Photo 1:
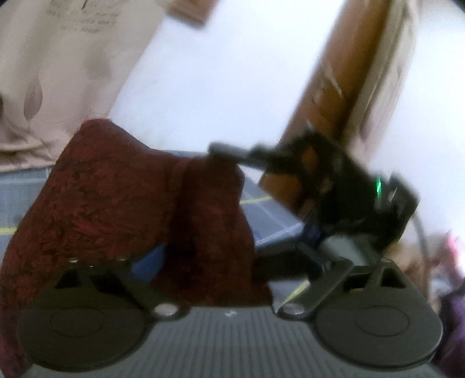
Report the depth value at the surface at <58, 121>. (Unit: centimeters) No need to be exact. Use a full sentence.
From the viewpoint of this photo, the surface at <58, 121> is 33 cm away.
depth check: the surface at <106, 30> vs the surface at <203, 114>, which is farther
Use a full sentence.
Between the surface at <106, 30> and the surface at <203, 114>, the one lying at greater depth is the surface at <203, 114>.
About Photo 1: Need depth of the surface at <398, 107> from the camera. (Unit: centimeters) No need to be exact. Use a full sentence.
Relative to the camera, the surface at <398, 107> sits at a depth of 116 cm.
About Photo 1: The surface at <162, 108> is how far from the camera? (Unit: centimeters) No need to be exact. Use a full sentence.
The distance from the camera to the surface at <162, 108> is 49 cm.
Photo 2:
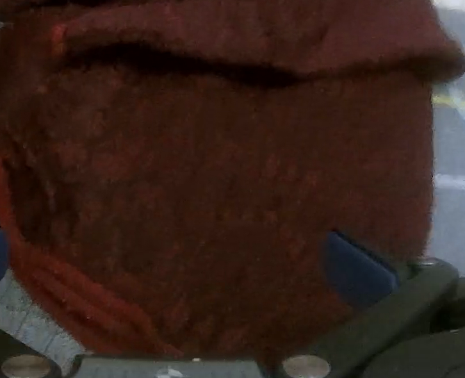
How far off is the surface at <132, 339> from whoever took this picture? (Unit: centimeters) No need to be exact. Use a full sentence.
By my estimate, the surface at <132, 339> is 20 cm from the camera.
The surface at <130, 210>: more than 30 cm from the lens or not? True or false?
False
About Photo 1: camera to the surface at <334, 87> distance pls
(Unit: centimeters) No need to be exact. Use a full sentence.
From where the picture was taken, the surface at <334, 87> is about 85 cm away.
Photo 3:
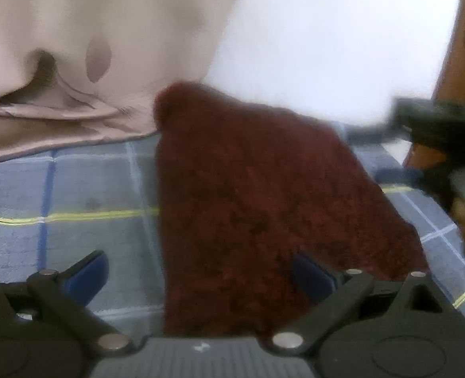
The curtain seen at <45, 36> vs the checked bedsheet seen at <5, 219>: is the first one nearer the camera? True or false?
False
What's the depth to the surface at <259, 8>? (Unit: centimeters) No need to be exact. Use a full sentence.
The camera is separated from the surface at <259, 8> by 45 cm.
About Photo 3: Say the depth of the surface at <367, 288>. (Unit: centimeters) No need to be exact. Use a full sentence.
Seen from the camera, the surface at <367, 288> lies at a depth of 9 cm.
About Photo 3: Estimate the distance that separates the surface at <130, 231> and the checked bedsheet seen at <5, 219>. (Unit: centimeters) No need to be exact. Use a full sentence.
A straight line from the surface at <130, 231> to the checked bedsheet seen at <5, 219> would be 12 cm long.
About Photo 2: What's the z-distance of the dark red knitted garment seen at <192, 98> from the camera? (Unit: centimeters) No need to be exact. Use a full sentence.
Looking through the camera, the dark red knitted garment seen at <192, 98> is about 33 cm away.
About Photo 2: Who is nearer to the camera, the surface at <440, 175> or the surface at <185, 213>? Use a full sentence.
The surface at <440, 175> and the surface at <185, 213> differ in depth, and the closer of them is the surface at <185, 213>.
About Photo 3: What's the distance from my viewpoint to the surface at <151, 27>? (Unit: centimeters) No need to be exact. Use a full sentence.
The surface at <151, 27> is at a depth of 40 cm.
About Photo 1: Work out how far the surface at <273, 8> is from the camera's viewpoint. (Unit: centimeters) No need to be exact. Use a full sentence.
The z-distance from the camera to the surface at <273, 8> is 48 cm.
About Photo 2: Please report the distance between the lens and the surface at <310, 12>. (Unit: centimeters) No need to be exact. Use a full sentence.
The camera sees the surface at <310, 12> at a depth of 43 cm.
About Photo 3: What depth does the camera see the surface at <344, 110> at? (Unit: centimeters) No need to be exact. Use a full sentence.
The depth of the surface at <344, 110> is 64 cm.
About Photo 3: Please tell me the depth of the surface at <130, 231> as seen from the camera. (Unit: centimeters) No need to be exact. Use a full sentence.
Measured from the camera, the surface at <130, 231> is 25 cm away.
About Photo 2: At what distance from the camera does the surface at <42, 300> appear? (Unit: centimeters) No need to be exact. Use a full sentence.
The camera sees the surface at <42, 300> at a depth of 21 cm.
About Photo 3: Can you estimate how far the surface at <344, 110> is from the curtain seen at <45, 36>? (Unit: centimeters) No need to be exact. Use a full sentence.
A straight line from the curtain seen at <45, 36> to the surface at <344, 110> would be 62 cm long.
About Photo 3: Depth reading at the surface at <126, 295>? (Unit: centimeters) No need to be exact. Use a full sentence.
Seen from the camera, the surface at <126, 295> lies at a depth of 20 cm.
